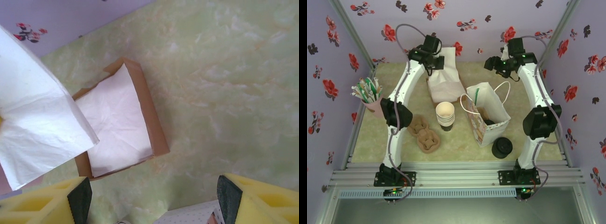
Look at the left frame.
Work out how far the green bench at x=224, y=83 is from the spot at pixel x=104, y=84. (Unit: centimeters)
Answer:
I'd say 26.2cm.
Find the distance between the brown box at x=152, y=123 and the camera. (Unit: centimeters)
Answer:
It's about 33.7cm away.
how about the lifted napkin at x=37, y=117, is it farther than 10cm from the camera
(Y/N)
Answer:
Y
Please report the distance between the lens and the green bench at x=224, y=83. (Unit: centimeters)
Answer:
Depth: 30.7cm.
